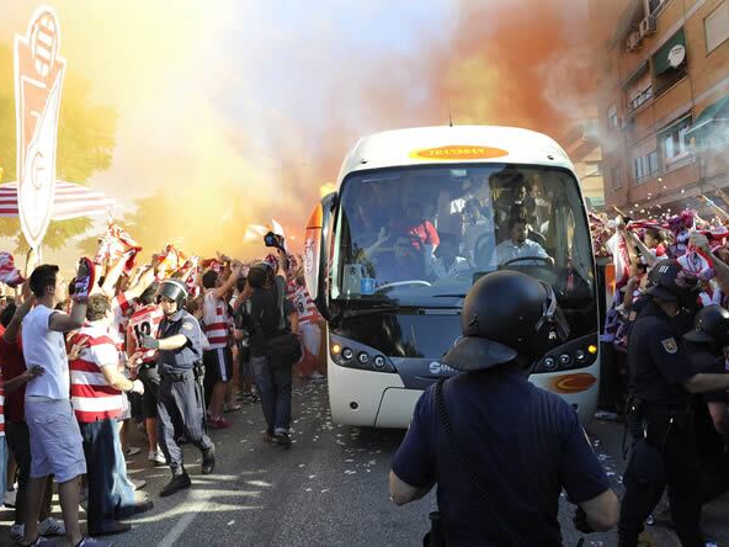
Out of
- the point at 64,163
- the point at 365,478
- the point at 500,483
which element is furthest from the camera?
the point at 64,163

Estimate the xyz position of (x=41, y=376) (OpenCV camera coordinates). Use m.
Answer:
(-2.02, 0.64, 3.85)

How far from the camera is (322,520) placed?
420 centimetres

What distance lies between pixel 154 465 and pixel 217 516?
178 centimetres

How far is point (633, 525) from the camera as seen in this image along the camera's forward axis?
3.08m

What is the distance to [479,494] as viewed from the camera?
166cm

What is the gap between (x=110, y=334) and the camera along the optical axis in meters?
4.35

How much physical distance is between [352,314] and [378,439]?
1.51 m

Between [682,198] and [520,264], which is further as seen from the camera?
[682,198]

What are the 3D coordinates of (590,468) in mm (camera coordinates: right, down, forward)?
(604, 522, 1659)

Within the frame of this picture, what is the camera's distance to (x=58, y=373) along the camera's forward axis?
3885 mm

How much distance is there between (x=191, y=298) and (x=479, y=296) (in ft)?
19.3

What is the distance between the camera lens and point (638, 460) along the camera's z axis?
3.10 metres

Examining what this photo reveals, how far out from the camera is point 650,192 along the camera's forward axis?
2435 cm

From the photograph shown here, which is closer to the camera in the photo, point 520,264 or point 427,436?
point 427,436

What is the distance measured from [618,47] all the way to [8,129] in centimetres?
2369

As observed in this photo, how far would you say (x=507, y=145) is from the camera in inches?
226

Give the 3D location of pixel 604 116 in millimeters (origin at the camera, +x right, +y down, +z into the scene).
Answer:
(11664, -7649, 30259)

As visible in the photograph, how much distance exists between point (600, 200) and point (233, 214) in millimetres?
22894

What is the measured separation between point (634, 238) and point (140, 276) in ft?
17.4

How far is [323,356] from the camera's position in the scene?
11.1 m

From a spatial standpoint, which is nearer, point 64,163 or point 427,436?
point 427,436

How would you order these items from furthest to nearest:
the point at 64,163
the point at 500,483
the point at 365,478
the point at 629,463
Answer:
the point at 64,163
the point at 365,478
the point at 629,463
the point at 500,483
